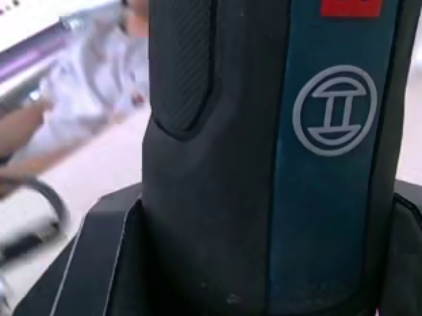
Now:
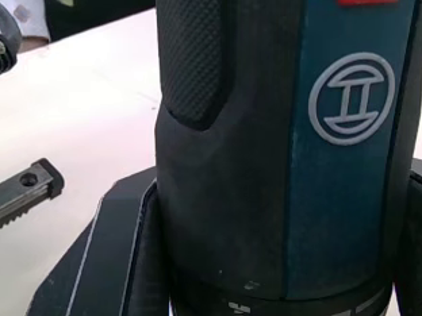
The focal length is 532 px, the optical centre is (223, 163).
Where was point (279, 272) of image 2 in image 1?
on the gripper
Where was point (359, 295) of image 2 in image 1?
on the gripper
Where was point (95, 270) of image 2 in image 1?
on the gripper
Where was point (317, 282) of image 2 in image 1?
on the gripper
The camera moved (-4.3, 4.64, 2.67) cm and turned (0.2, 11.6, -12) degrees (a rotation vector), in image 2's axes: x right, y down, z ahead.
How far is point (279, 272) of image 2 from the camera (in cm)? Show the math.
In image 1: it moves with the camera, so can't triangulate
Depth ≈ 7.2 cm
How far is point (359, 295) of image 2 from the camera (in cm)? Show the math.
In image 1: it moves with the camera, so can't triangulate
Depth ≈ 7.7 cm
